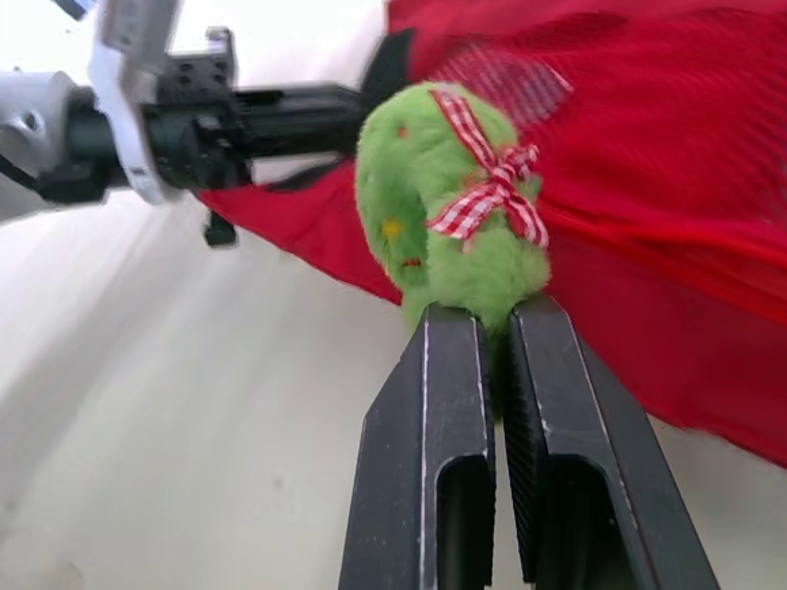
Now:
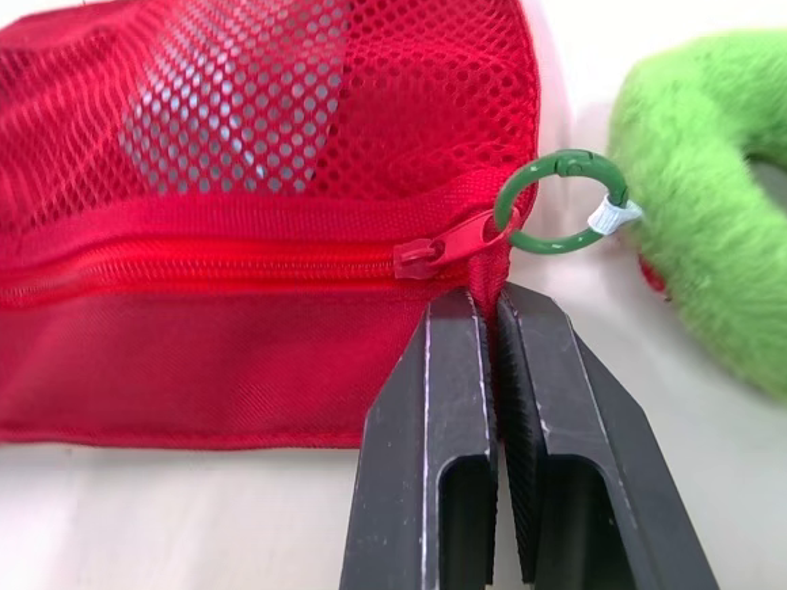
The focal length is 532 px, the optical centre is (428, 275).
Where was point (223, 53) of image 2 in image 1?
out of view
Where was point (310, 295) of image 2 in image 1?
out of view
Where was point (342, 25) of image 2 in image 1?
out of view
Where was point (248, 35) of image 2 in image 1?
out of view
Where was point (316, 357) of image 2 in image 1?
out of view
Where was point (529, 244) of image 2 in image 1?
moved
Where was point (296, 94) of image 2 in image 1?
out of view
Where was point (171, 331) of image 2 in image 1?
out of view
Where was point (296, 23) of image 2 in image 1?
out of view
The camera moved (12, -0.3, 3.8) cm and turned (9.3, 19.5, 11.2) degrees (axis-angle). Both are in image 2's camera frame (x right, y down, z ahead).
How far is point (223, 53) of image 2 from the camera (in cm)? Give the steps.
In image 1: out of view, so can't triangulate
Depth ≈ 12.0 cm
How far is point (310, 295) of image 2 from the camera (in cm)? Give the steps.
In image 1: out of view, so can't triangulate
Depth ≈ 10.9 cm
